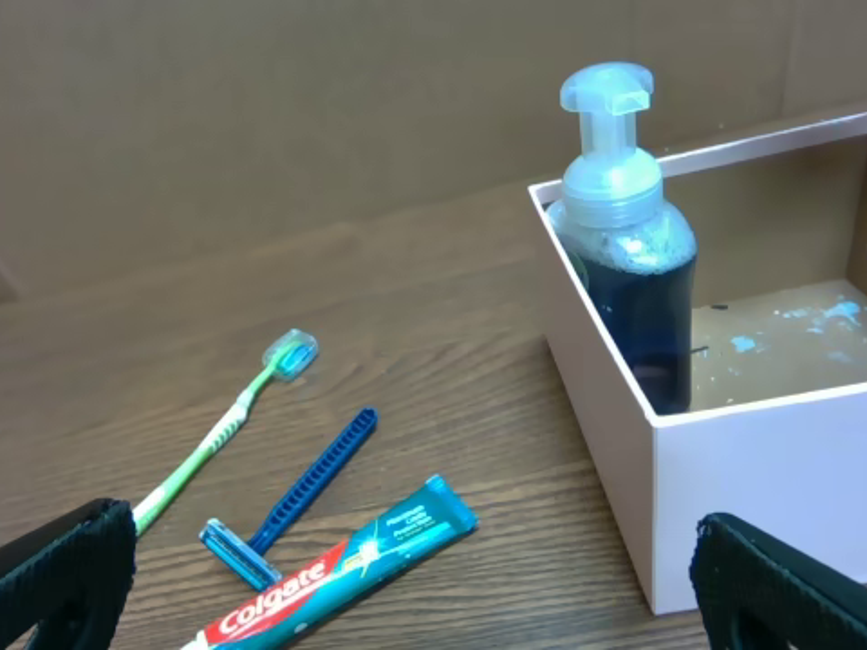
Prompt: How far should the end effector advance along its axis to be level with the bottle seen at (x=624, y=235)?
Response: Around 168 mm.

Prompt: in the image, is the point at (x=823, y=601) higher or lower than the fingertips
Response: Lower.

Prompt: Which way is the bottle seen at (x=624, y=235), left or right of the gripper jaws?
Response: Right.

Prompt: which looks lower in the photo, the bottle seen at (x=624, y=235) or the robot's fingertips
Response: The robot's fingertips.

